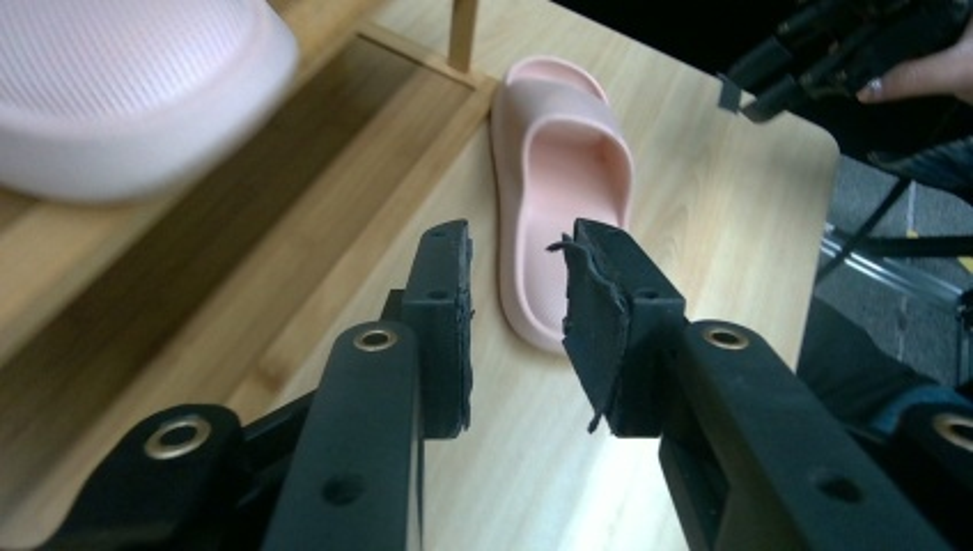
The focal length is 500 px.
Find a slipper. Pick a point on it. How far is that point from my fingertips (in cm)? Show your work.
Where the fingertips would meet: pixel (508, 254), depth ~ 10.8 cm
Slipper: pixel (563, 157), depth ~ 37.5 cm
Ahead = object depth - fingertip depth = 37.5 - 10.8 = 26.7 cm
Right of the fingertips ~ 5.3 cm
Down from the fingertips ~ -8.5 cm
Distance = sqrt(ahead**2 + right**2 + down**2) = sqrt(26.7**2 + 5.3**2 + (-8.5)**2) = 28.5 cm
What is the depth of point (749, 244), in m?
0.410
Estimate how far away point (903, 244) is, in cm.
106.2
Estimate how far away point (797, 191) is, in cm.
44.6
